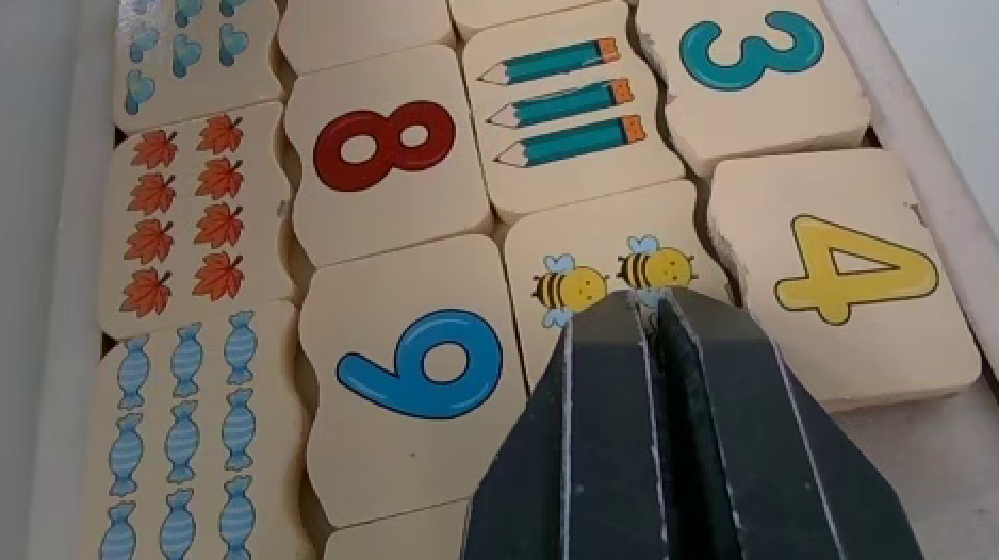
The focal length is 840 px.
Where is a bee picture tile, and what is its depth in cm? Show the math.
Pixel: (601, 271)
Edges: (514, 307), (702, 239)
Size in the image = √((702 − 514)² + (307 − 239)²) = 200 px
Physical size ≈ 2.7 cm
Depth = focal length × physical size / size in the image = 840 × 2.7 / 200 = 11.3 cm
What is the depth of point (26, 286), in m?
0.12
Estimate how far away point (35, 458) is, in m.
0.11
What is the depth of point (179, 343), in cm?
11.3
